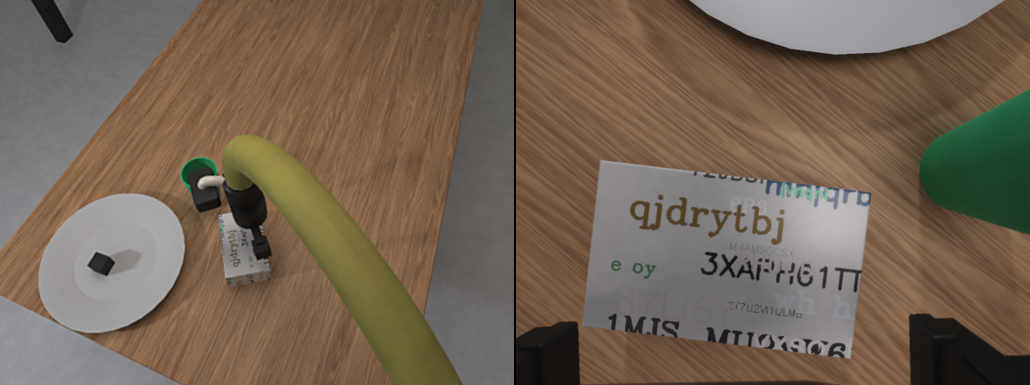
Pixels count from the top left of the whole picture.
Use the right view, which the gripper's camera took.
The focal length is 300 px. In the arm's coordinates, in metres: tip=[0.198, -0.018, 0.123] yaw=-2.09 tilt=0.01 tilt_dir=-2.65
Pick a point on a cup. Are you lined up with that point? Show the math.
Cup: at (984, 166)
Going straight down, the gripper lands at: (752, 309)
Gap right in the image ≈ 0.089 m
Gap up in the image ≈ 0.059 m
Image right, in the arm's axes = (cos(yaw), sin(yaw)) = (cos(-2.09), sin(-2.09)) = (-0.496, -0.868)
Image up, in the arm's axes = (-sin(yaw), cos(yaw)) = (0.868, -0.496)
Move = gap right × image right + gap up × image up = 0.089 × (-0.496, -0.868) + 0.059 × (0.868, -0.496) = (0.007, -0.107) m
Target = tip + move = (0.198, -0.018) + (0.007, -0.107) = (0.205, -0.125) m
Distance to move = √(0.007² + (-0.107)²) = 0.107 m
Lined up (within 0.02 m)? 0.107 ≥ 0.02, so no
